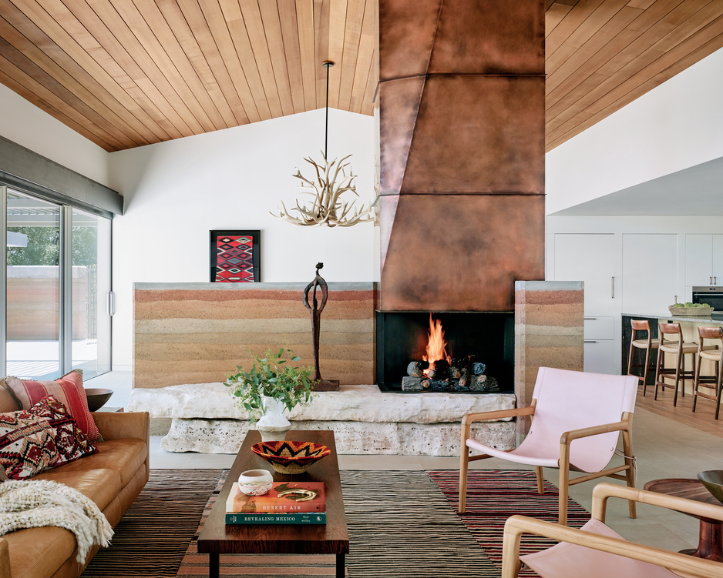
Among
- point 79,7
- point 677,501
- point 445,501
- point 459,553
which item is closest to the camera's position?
point 677,501

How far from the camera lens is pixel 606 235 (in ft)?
26.8

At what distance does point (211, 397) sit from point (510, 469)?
6.79 feet

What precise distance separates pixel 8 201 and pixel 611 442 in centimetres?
519

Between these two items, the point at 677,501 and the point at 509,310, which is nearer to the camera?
the point at 677,501

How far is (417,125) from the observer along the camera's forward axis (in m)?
4.39

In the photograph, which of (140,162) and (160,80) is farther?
(140,162)

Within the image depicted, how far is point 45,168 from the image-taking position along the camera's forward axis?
5.84 metres

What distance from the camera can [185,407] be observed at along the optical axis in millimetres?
4315

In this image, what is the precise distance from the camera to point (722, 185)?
5.85 m

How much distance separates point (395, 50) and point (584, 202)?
354 cm

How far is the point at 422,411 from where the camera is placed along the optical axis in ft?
14.0

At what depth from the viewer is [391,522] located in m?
3.02

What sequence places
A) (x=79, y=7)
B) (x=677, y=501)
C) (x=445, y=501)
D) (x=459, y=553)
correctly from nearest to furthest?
(x=677, y=501)
(x=459, y=553)
(x=445, y=501)
(x=79, y=7)

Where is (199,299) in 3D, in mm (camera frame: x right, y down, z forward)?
(-1292, 81, 4964)

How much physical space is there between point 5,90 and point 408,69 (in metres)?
3.35

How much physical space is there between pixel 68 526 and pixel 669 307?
769 cm

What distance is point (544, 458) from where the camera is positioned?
2991 mm

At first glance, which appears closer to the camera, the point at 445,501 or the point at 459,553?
the point at 459,553

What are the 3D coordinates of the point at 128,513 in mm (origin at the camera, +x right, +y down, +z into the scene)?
(-1171, 1132, 3124)

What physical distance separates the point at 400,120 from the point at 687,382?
5125 millimetres

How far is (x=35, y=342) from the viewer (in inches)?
237

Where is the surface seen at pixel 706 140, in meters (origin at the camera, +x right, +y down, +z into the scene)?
(2.66, -1.15, 4.78)
